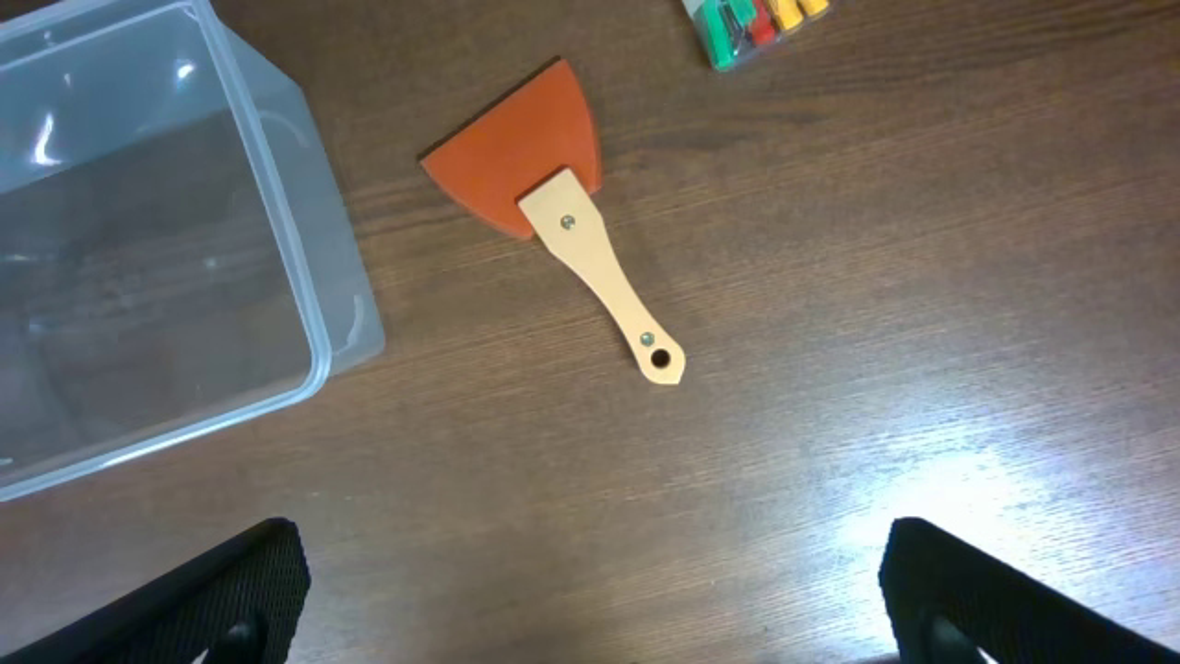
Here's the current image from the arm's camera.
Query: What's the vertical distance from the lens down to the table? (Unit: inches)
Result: 13.4 inches.
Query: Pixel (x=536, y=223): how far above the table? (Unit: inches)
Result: 0.6 inches.
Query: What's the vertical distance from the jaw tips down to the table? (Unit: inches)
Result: 9.8 inches.
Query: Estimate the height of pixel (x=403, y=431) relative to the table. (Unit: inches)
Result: 0.0 inches.
